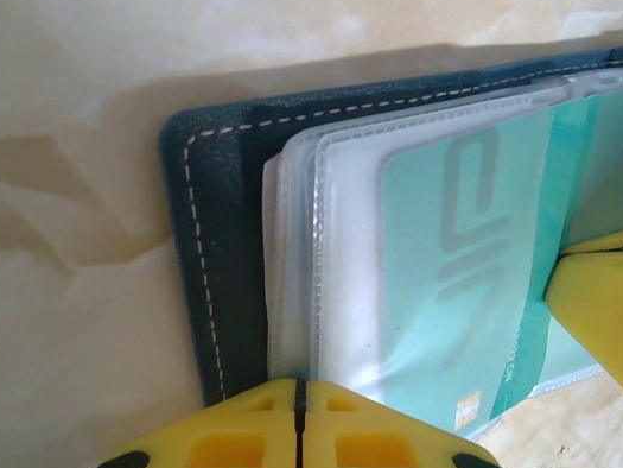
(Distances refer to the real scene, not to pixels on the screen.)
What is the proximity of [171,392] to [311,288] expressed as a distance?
32mm

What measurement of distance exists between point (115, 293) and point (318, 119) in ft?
0.138

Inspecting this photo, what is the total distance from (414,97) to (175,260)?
0.050 m

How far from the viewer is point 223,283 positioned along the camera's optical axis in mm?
78

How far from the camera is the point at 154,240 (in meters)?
0.072

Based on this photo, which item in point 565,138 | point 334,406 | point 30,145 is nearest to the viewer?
point 30,145

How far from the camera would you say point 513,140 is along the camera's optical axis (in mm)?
93

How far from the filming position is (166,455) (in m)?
0.063

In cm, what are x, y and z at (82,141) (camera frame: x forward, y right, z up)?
(6.1, -3.1, 1.2)

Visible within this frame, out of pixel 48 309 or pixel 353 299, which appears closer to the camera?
pixel 48 309

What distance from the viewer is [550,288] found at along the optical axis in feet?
0.394

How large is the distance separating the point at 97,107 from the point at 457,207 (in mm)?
66

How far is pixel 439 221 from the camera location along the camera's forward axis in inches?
3.57

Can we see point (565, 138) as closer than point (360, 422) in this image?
No

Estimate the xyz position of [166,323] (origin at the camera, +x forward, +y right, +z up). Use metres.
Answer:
(0.078, -0.024, -0.015)

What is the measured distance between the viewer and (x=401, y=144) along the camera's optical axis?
0.263 ft

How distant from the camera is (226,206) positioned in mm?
73
